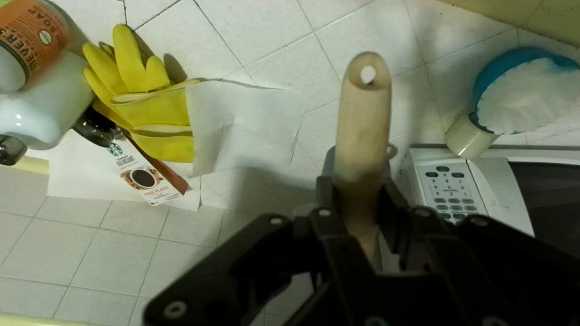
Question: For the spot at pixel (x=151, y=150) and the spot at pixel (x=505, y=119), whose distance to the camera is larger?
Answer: The spot at pixel (x=151, y=150).

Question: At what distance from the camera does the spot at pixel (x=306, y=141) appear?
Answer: 21.8 inches.

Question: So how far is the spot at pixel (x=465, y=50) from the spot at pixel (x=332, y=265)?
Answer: 16.9 inches.

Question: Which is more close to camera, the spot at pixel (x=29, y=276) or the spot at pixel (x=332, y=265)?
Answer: The spot at pixel (x=332, y=265).

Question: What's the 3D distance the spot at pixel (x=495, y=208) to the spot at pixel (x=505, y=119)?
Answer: 4.8 inches.

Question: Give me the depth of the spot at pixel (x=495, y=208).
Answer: 18.0 inches.

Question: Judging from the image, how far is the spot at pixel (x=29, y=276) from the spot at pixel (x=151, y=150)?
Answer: 11.1 inches.

